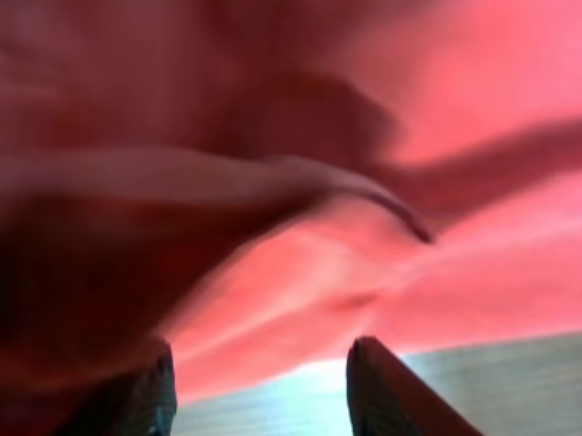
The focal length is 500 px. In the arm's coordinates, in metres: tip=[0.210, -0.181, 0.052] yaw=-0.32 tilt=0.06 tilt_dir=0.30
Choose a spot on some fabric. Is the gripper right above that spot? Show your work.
Fabric: pixel (489, 54)
Spot straight below the gripper: (248, 234)
Gap right in the image ~ 0.064 m
Gap up in the image ~ 0.049 m
Image right, in the arm's axes = (cos(yaw), sin(yaw)) = (cos(-0.32), sin(-0.32)) = (0.949, -0.315)
Image up, in the arm's axes = (-sin(yaw), cos(yaw)) = (0.315, 0.949)
Move = gap right * image right + gap up * image up = 0.064 * (0.949, -0.315) + 0.049 * (0.315, 0.949) = (0.076, 0.026) m
Target = tip + move = (0.210, -0.181) + (0.076, 0.026) = (0.286, -0.155) m
Distance to move = sqrt(0.076**2 + 0.026**2) = 0.080 m
Lined up (within 0.02 m)? 0.080 >= 0.02, so no
